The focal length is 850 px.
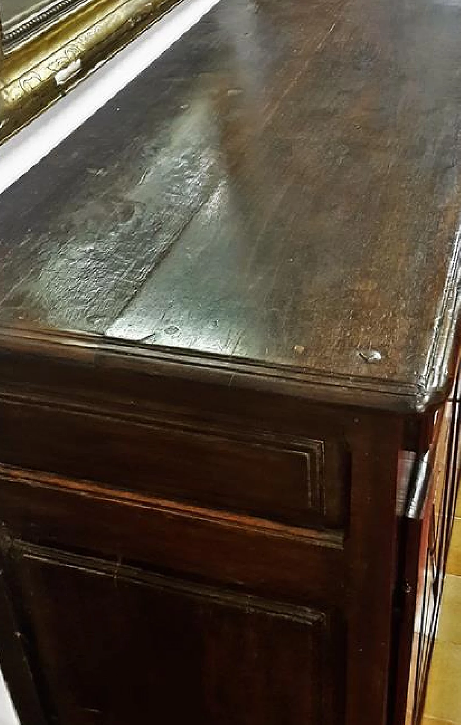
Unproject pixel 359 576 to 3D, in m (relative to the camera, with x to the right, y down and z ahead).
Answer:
(0.12, 0.19, 0.76)

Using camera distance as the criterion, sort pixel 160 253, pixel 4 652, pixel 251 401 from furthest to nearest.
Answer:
pixel 4 652, pixel 160 253, pixel 251 401

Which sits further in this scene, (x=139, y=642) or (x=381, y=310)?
(x=139, y=642)

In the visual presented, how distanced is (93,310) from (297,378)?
20 centimetres

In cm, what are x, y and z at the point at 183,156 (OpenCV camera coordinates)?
(-5, -23, 98)

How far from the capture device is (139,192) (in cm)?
91

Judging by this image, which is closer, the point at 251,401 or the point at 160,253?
the point at 251,401

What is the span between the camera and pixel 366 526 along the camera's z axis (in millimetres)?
725

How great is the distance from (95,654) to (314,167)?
60 cm

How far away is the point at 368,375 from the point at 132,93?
2.19 feet

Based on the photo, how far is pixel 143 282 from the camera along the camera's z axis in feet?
2.50

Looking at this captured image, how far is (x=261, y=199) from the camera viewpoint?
0.88 m

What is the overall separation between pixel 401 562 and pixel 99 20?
692 mm

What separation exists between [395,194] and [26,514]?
497 millimetres

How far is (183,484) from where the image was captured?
772 millimetres

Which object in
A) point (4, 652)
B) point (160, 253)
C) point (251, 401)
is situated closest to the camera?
point (251, 401)

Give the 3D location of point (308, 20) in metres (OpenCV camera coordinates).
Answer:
(0.12, -0.54, 1.37)

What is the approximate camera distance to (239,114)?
1.07 metres

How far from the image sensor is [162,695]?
964 millimetres

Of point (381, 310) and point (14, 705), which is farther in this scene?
point (14, 705)

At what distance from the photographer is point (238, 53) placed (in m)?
1.25

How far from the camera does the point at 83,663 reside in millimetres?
985

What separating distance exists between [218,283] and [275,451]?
16 centimetres
